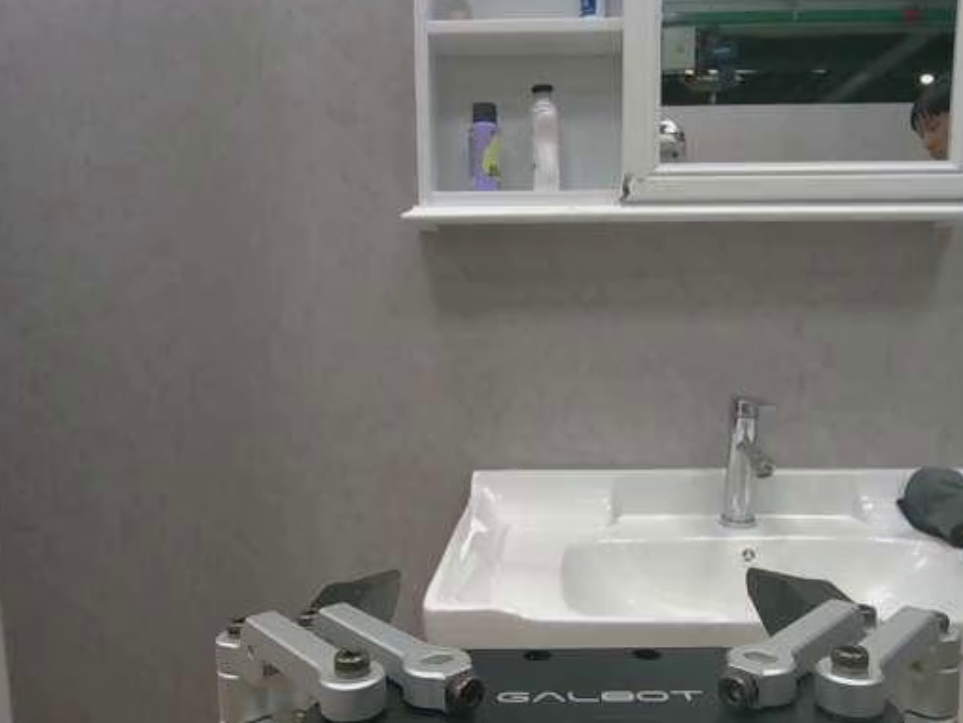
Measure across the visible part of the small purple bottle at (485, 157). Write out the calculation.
Physical size ≈ 11.4 cm
Edge pixels: (485, 103), (485, 190)
Size in pixels = 190 - 103 = 87 px
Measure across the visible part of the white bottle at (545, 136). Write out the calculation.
Physical size ≈ 13.7 cm
Edge pixels: (544, 84), (547, 190)
Size in pixels = sqrt((547 - 544)^2 + (190 - 84)^2) = 106 px
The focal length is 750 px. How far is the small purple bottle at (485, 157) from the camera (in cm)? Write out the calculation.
Distance from the camera = focal length * physical size / size in pixels = 750 * 11.4 / 87 = 98.3 cm
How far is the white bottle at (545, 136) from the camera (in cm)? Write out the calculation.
Distance from the camera = focal length * physical size / size in pixels = 750 * 13.7 / 106 = 96.9 cm
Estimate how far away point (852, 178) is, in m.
0.934
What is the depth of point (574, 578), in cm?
92.5
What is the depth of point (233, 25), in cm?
103.1
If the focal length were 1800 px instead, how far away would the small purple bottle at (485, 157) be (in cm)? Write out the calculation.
Distance from the camera = focal length * physical size / size in pixels = 1800 * 11.4 / 87 = 235.9 cm
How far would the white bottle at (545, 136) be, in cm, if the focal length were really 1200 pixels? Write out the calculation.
Distance from the camera = focal length * physical size / size in pixels = 1200 * 13.7 / 106 = 155.1 cm
